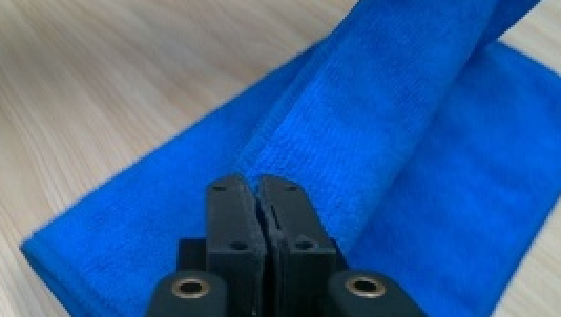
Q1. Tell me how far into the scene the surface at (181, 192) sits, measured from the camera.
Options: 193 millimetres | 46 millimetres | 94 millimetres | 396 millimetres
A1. 193 millimetres

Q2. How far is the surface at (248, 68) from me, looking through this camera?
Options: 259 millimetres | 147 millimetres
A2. 259 millimetres

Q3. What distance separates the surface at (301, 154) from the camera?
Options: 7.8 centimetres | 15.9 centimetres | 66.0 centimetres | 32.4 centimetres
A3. 15.9 centimetres

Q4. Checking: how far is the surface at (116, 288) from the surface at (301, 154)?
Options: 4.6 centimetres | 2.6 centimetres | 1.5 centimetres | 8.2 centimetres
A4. 8.2 centimetres

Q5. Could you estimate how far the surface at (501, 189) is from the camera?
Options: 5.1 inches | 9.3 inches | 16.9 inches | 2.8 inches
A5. 9.3 inches

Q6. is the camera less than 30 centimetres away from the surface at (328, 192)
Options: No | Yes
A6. Yes

